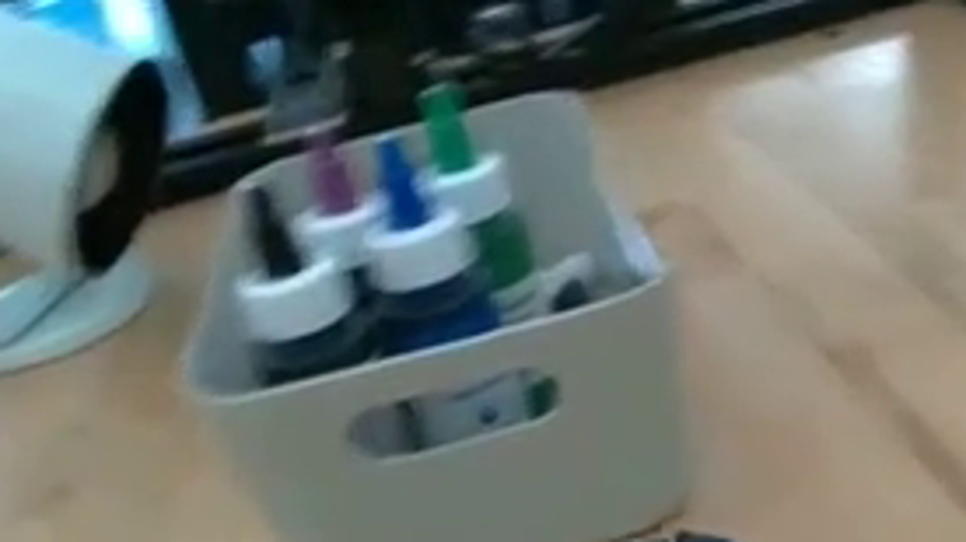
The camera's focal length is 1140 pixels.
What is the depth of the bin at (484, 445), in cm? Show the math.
Physical span ≈ 12.7 cm
Edge pixels: (225, 454), (667, 277)
Span in pixels = √((667 − 225)² + (454 − 277)²) = 476 px
Distance = focal length × physical span / span in pixels = 1140 × 12.7 / 476 = 30.4 cm
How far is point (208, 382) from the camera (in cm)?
31.4
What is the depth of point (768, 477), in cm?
35.9
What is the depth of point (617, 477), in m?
0.332
